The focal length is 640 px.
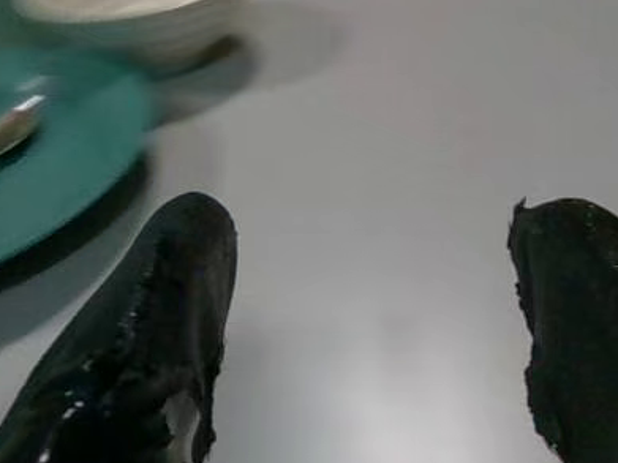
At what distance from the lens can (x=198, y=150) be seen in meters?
0.357

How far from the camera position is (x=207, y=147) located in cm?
35.9

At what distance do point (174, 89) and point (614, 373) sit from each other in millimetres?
381

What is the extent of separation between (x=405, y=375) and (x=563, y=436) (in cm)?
16.2

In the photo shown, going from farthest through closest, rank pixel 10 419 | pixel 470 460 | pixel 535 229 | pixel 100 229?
pixel 100 229, pixel 470 460, pixel 535 229, pixel 10 419

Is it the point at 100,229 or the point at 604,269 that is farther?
the point at 100,229

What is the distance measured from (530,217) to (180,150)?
0.289 m

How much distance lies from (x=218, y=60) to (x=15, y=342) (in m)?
0.246

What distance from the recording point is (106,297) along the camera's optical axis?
0.073 m

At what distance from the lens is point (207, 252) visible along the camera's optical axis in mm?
85

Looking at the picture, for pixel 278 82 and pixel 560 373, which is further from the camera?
pixel 278 82

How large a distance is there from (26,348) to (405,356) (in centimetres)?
14.8

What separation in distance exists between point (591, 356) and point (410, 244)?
0.218m

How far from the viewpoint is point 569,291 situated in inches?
3.08

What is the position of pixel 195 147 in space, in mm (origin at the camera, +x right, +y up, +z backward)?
(-64, 47, -360)

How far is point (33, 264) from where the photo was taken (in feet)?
0.951

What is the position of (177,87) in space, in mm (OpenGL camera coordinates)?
(-85, 94, -415)

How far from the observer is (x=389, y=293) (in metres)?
0.269

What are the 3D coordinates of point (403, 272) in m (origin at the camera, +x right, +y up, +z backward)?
(0.041, -0.017, -0.276)

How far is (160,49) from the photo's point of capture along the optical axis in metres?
0.397

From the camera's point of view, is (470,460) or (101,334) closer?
(101,334)

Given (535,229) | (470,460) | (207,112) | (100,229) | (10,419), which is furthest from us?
(207,112)

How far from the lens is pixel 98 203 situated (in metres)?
0.321
